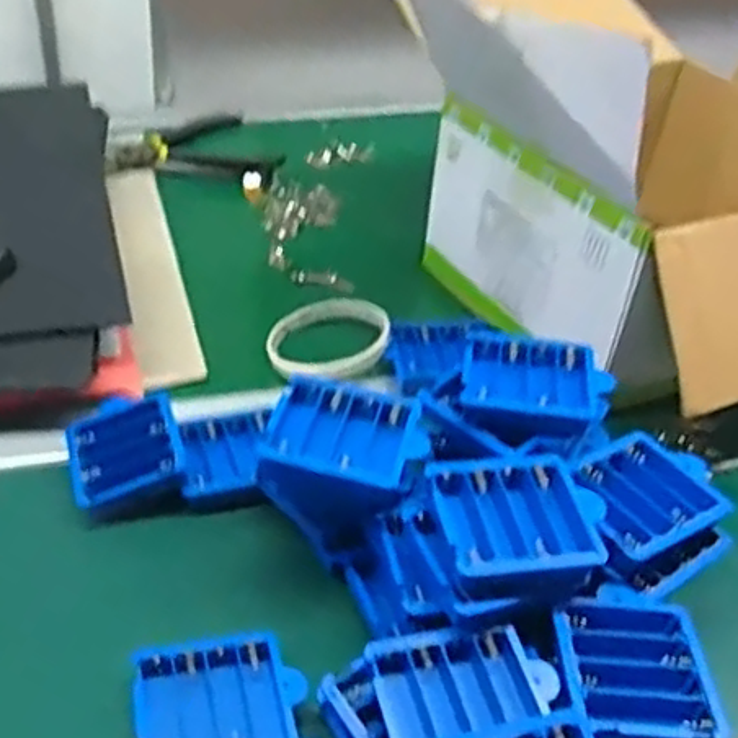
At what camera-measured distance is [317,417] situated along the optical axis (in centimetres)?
46.2

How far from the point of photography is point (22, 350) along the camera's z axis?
0.579 metres

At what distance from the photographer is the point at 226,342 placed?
85.6 centimetres

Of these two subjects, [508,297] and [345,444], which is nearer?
[345,444]

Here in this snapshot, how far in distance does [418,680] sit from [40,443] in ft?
0.897

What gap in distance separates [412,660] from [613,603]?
9.9cm

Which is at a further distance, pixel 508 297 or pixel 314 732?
pixel 508 297

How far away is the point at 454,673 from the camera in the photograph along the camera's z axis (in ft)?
1.295

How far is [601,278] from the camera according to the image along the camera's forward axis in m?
0.560

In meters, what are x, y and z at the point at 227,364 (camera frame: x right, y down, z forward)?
(-0.134, -0.002, 0.859)

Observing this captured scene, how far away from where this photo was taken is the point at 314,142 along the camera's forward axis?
85.4 cm

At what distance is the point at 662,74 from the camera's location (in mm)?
735

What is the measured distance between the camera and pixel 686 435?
0.607 meters

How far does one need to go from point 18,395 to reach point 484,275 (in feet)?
1.081

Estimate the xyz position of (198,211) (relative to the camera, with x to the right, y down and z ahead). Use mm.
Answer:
(-153, -138, 824)

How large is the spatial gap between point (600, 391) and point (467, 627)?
0.154 m

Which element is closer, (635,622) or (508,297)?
(635,622)

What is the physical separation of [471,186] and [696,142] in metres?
0.208

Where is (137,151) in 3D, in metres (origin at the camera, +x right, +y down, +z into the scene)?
(-0.201, -0.186, 0.800)

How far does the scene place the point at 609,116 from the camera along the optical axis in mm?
486

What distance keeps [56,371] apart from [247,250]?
284 millimetres
